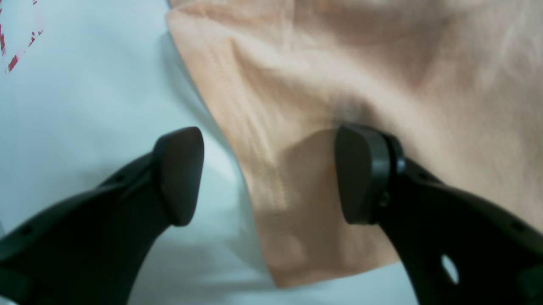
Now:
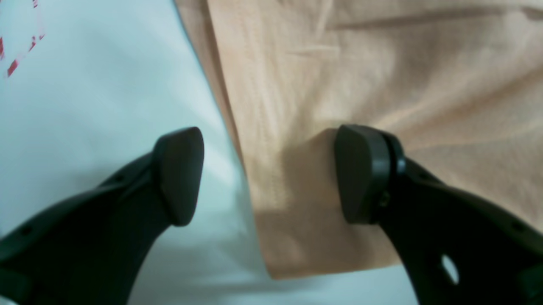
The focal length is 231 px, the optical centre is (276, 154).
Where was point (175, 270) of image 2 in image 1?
[185, 273]
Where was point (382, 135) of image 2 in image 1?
on the gripper
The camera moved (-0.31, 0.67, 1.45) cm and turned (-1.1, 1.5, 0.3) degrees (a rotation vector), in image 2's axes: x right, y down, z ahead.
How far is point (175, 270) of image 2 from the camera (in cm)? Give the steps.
In image 1: (185, 273)
Lens distortion: small
Without the rotation = (185, 273) rotated by (1.1, -1.5, -0.3) degrees = (179, 269)
Disparity in x = 179 − 175 = 4 px, too small to triangulate
Depth ≈ 16.4 cm
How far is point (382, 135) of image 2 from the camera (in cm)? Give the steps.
In image 1: it moves with the camera, so can't triangulate
Depth ≈ 7.9 cm
